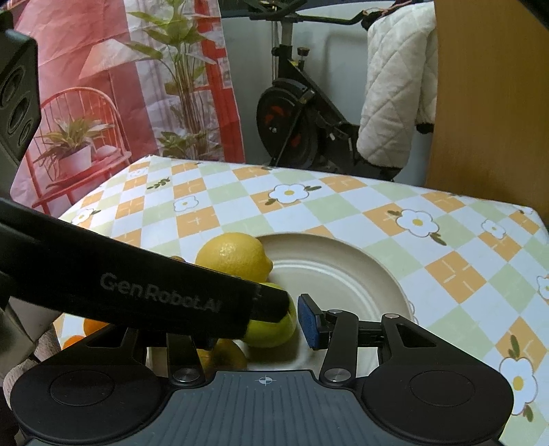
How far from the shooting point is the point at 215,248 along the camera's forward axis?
0.200 meters

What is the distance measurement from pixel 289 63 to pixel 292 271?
110.5cm

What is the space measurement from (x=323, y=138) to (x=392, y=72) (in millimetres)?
628

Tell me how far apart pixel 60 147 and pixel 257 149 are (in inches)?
44.61

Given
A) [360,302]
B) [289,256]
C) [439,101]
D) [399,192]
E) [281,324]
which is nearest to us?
[281,324]

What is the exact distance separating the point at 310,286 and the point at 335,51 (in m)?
1.321

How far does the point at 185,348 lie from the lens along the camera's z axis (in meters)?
0.066

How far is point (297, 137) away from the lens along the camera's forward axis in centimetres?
120.7

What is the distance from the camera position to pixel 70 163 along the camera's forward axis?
0.718 meters

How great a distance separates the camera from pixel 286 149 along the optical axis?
1.317 metres

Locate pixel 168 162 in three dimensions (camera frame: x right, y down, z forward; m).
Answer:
(-0.240, -0.141, 0.539)

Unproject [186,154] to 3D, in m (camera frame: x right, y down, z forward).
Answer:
(-0.371, -0.296, 1.027)

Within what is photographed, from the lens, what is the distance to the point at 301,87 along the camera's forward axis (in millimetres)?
1033

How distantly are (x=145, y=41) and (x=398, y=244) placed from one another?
3.390ft

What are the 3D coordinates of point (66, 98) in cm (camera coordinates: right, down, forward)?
(-72.6, -46.5, 60.4)

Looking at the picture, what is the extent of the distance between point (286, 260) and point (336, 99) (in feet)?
4.174

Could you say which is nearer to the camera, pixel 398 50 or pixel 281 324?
pixel 281 324

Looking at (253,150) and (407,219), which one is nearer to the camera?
(407,219)

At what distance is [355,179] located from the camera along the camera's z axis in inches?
15.06

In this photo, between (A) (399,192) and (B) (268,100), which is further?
(B) (268,100)

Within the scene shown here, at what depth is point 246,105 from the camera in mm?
1418

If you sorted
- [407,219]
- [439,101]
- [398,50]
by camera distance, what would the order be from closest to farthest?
[407,219] < [439,101] < [398,50]

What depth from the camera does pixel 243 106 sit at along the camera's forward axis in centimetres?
141.0
